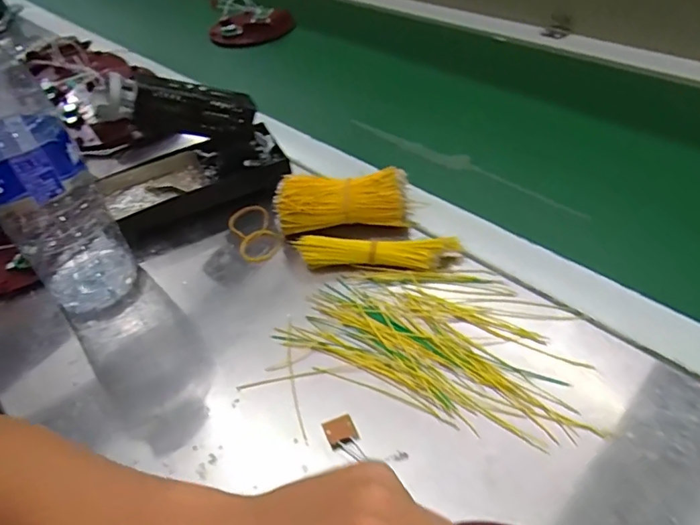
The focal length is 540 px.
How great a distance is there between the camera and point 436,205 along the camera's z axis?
0.42 m

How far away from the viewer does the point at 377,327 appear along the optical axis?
0.35 m

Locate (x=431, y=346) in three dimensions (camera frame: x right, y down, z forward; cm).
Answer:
(5.1, 5.3, 33.6)

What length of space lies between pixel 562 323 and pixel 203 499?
0.777 ft

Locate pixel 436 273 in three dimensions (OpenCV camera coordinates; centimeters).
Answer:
(6.1, 0.8, 37.8)

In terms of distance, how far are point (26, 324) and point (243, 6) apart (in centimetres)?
57.3

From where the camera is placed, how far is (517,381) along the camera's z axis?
313 millimetres

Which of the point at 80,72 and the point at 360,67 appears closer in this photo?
the point at 80,72

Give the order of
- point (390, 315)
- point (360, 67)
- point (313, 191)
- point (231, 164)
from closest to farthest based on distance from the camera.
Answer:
1. point (390, 315)
2. point (313, 191)
3. point (231, 164)
4. point (360, 67)

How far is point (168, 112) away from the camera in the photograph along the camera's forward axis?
0.44 metres

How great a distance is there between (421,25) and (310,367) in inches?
23.83

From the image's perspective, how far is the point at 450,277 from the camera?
37.8 centimetres

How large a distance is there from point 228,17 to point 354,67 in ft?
0.68

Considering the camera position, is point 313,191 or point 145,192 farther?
point 145,192

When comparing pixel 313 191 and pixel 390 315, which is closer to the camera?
pixel 390 315

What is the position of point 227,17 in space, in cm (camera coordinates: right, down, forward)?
(-18.6, -37.2, 81.5)

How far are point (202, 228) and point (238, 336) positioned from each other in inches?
4.03

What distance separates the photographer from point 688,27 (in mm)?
785

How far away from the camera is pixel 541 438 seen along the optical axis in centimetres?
28.8

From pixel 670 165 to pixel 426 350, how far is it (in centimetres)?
32.0

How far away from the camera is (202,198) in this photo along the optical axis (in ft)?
1.52

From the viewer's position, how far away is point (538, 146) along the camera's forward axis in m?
0.58

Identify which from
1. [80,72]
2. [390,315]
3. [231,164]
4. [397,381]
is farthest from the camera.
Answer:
[80,72]
